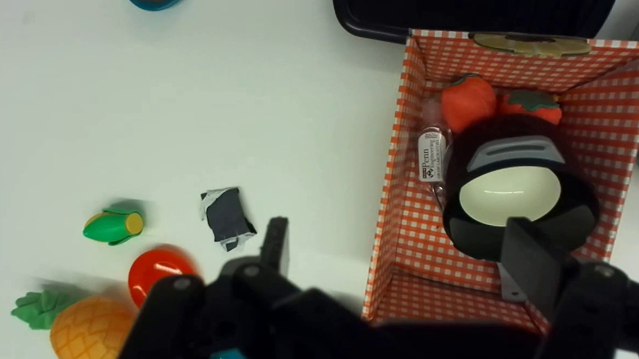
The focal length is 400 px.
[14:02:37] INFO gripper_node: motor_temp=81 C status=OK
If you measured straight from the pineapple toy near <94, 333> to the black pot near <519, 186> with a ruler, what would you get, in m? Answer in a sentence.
Measured point to point, the pineapple toy near <94, 333> and the black pot near <519, 186> are 0.48 m apart.
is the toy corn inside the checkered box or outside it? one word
Outside
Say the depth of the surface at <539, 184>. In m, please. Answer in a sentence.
The picture puts the surface at <539, 184> at a depth of 0.31 m.
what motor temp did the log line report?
81 C
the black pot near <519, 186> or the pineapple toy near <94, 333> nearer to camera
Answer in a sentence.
Comparing the black pot near <519, 186> and the pineapple toy near <94, 333>, the smaller distance from the camera belongs to the black pot.
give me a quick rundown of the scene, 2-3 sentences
A gripper is over a white surface, with an orange-and-white checkered box on the right holding a dark pot with a cream interior, some red toy produce and a small labelled item. On the left are a toy corn, a toy pineapple, a red round object and a small black and silver piece. A black tray sits at the top edge, next to the box.
